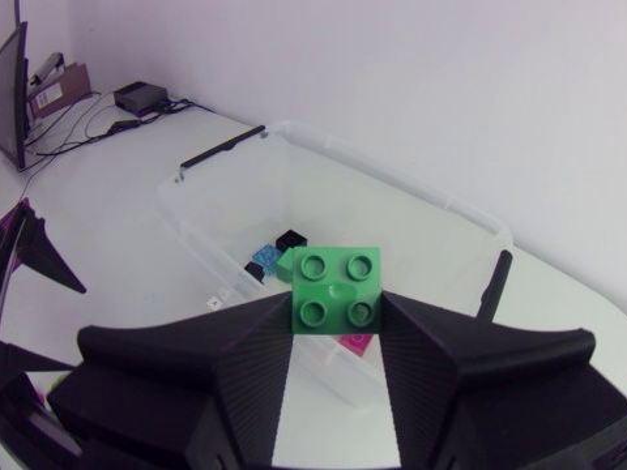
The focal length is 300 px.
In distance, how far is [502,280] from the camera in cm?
18.2

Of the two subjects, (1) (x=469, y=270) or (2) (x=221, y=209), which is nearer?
(1) (x=469, y=270)

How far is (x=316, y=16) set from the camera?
43.0cm

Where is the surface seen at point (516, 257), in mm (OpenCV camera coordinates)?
(354, 45, 433)

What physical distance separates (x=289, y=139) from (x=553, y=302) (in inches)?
18.98

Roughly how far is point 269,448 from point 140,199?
21.33 inches

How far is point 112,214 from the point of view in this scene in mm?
462

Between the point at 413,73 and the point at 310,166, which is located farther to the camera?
the point at 413,73

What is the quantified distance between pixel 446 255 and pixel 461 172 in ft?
0.832

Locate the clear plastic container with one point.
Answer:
[379, 176]

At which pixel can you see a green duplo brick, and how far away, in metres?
[336, 290], 0.101 metres

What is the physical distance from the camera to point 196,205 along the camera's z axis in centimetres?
28.6

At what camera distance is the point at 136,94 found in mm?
744

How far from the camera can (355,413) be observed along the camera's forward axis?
27.6cm

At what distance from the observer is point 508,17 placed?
261 mm

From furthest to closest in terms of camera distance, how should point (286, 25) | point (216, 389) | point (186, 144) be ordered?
point (186, 144) → point (286, 25) → point (216, 389)

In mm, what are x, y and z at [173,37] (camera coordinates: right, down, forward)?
(-436, -575, 668)

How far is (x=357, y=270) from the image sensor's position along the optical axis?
0.338ft

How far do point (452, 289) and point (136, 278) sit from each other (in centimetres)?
41.7
